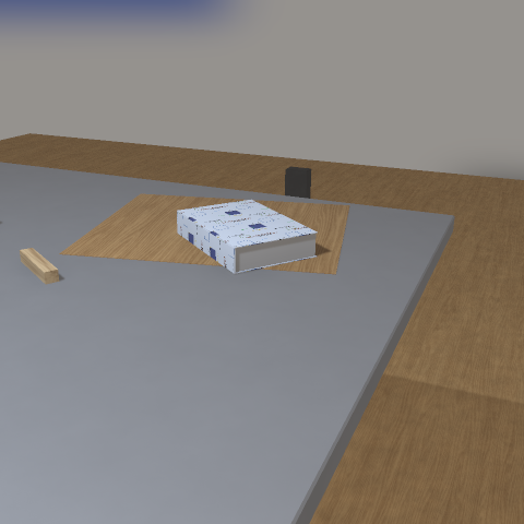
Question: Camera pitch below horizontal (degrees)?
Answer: 21

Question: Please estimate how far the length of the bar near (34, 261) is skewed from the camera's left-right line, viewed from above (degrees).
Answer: 54

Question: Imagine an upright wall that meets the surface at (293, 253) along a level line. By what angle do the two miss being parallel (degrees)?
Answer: 1

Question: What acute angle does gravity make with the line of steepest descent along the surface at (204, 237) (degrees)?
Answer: 1

